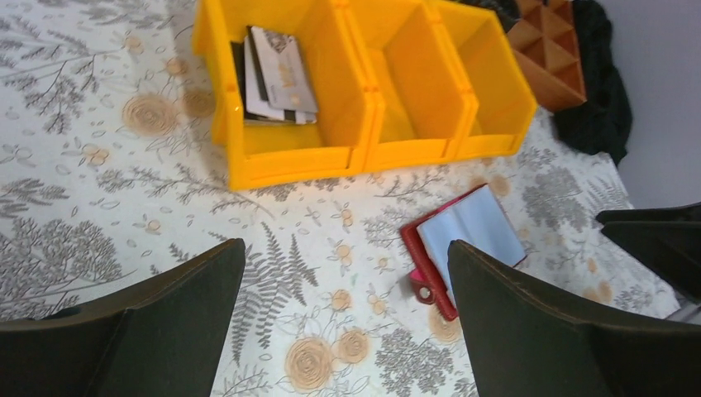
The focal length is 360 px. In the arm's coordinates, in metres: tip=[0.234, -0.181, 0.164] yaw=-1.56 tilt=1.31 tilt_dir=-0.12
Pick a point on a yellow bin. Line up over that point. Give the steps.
Yellow bin: pixel (278, 155)
Spot straight below the gripper: (260, 297)
Offset right in the image ~ -0.007 m (measured in the arm's xy plane; from this camera angle, the point appears right of the landing spot)
Offset up in the image ~ 0.103 m
Image right, in the arm's axes = (cos(yaw), sin(yaw)) = (cos(-1.56), sin(-1.56)) = (0.011, -1.000)
Image up, in the arm's axes = (-sin(yaw), cos(yaw)) = (1.000, 0.011)
Move = offset right * image right + offset up * image up = -0.007 * (0.011, -1.000) + 0.103 * (1.000, 0.011) = (0.103, 0.008) m
Target = tip + move = (0.234, -0.181) + (0.103, 0.008) = (0.337, -0.173) m
Length of the move = sqrt(0.103**2 + 0.008**2) = 0.103 m
Already lined up (within 0.02 m)? 0.103 >= 0.02, so no
